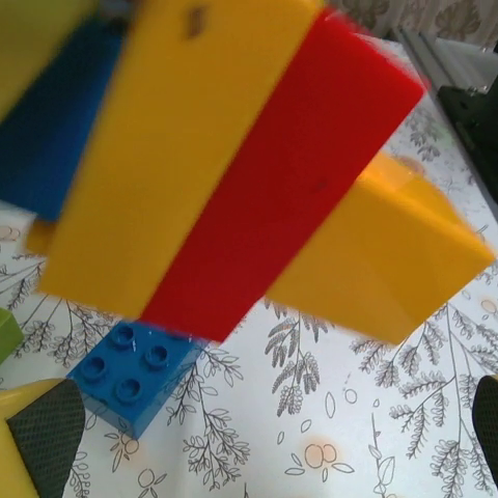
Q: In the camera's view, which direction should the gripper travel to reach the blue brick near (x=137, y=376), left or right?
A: left
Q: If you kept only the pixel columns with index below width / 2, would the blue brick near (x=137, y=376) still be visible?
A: yes
